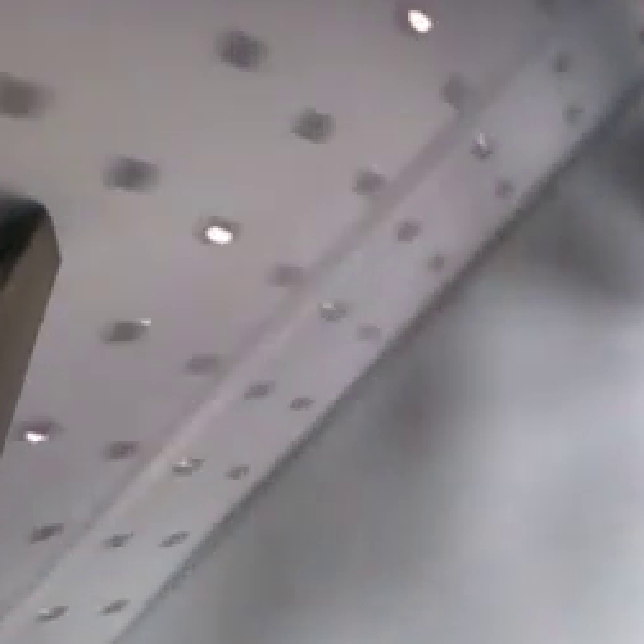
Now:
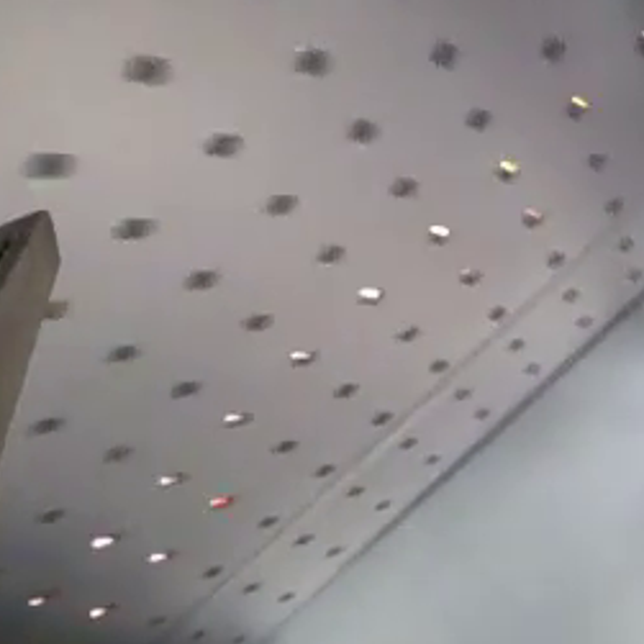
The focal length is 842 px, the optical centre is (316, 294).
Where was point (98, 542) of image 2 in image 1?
out of view
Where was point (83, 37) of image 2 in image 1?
out of view
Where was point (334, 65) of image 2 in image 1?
out of view
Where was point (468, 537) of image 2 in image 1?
[361, 505]
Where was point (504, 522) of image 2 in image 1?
[409, 481]
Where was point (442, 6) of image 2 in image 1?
out of view
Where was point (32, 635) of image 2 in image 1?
out of view
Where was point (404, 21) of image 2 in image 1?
out of view
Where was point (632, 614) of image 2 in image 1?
[593, 605]
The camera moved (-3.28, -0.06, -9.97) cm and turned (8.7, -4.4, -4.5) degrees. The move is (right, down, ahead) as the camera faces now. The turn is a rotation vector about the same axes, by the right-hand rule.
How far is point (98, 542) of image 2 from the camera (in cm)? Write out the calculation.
Same point in image 1: out of view, so can't triangulate
Depth by eye ~ 23.1 cm
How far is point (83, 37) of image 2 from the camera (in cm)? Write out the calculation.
Same point in image 1: out of view, so can't triangulate
Depth by eye ~ 14.1 cm
